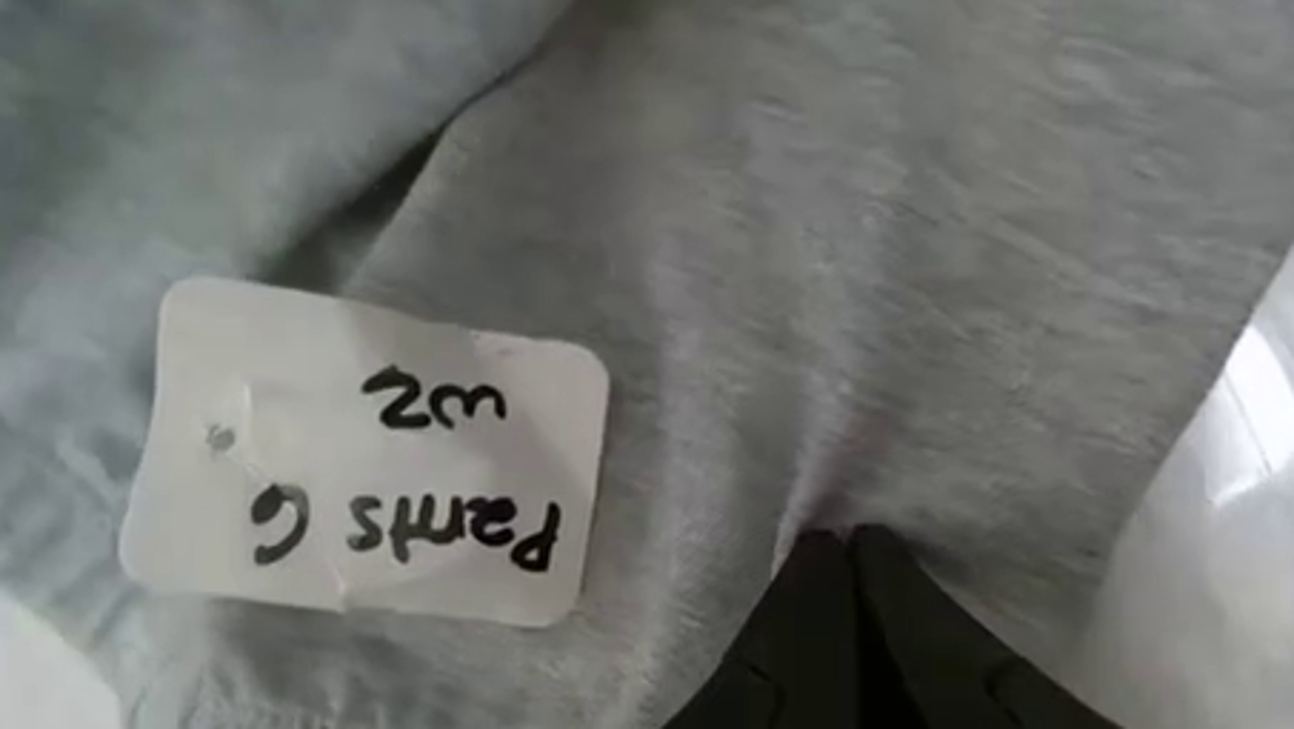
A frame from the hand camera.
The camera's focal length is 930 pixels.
**width of the paper tag at (369, 461), in millimeters?**
37mm

**How much does the paper tag at (369, 461) measure along its longest side, in millimeters?**
56mm

